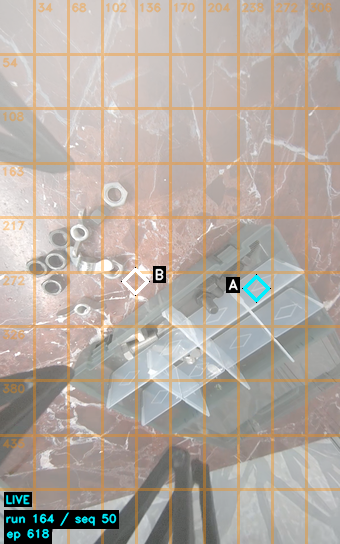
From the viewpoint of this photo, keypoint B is 256 mm away.
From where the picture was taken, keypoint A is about 242 mm away.
